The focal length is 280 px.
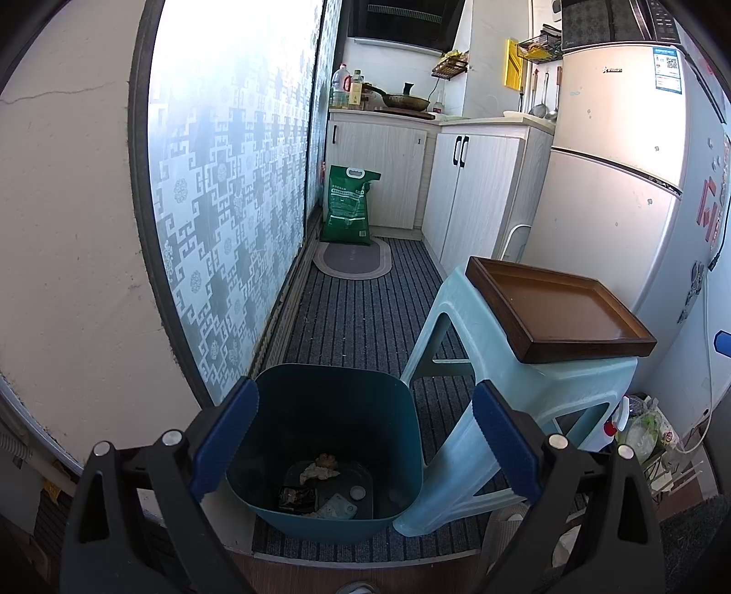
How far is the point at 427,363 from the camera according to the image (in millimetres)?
586

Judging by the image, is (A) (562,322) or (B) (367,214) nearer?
(A) (562,322)

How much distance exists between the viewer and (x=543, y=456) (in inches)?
2.42

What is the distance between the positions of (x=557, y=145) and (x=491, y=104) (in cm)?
100.1

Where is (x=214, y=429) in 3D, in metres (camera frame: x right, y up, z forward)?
(-0.047, -0.040, 0.073)

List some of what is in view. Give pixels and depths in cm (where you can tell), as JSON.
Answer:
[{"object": "brown wooden tray", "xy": [553, 314], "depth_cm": 28.7}, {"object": "dark teal trash bin", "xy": [329, 402], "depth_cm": 43.1}, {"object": "green bag", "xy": [348, 201], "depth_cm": 141.1}, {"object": "pale blue plastic stool", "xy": [454, 462], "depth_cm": 30.3}, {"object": "frosted patterned sliding door", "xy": [227, 182], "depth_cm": 36.0}, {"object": "spray bottle", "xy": [623, 413]}]

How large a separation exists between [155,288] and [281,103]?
55.5 centimetres

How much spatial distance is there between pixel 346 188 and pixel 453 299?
1.197 meters

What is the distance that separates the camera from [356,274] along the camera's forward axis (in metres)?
1.222

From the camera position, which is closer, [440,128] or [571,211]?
[571,211]

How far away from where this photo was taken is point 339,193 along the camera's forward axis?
4.600 ft

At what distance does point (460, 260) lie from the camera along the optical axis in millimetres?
1012

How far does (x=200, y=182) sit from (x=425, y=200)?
141.5 centimetres

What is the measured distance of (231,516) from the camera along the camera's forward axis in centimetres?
27.7

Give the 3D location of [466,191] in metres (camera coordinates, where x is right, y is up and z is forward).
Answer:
(0.388, 0.418, 0.950)

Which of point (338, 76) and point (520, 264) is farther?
point (338, 76)

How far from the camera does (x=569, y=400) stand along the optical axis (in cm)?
23.6

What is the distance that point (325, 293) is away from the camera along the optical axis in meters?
1.081
